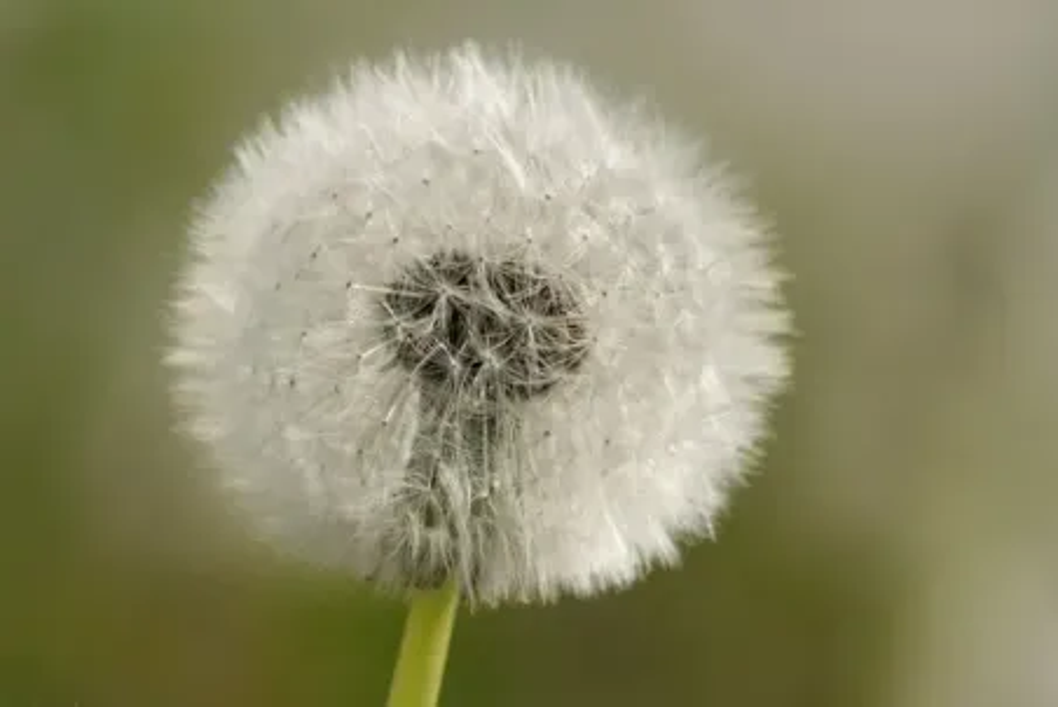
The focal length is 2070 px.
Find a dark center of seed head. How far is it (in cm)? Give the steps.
Pixel: (483, 326)
Opposite edges: (385, 310), (588, 342)
Size in pixels = √((588 − 385)² + (342 − 310)²) = 206 px
True size ≈ 1.5 cm
Distance from the camera = focal length × true size ÷ size in pixels = 2070 × 1.5 ÷ 206 = 15.1 cm
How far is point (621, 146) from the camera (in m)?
0.161
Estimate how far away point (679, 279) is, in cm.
15.5
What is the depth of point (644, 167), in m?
0.159
